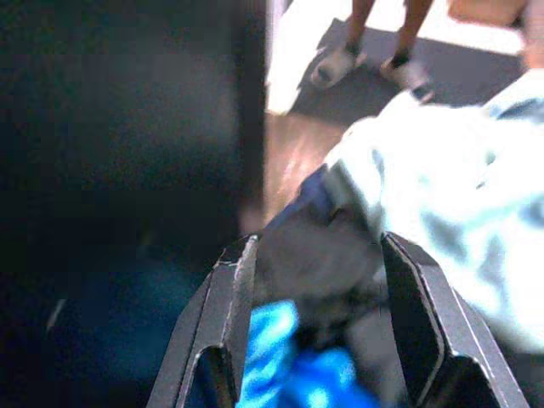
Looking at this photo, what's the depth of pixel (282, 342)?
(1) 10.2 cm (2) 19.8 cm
(2) 19.8 cm
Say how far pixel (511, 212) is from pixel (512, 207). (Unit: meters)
0.003 m.
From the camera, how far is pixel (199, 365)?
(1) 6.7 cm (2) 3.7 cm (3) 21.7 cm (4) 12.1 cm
(1) 6.7 cm
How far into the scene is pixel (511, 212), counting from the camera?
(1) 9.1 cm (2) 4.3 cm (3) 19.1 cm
(3) 19.1 cm
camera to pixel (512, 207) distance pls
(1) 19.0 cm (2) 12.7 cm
(1) 19.0 cm
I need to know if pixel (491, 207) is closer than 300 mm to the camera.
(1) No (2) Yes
(2) Yes
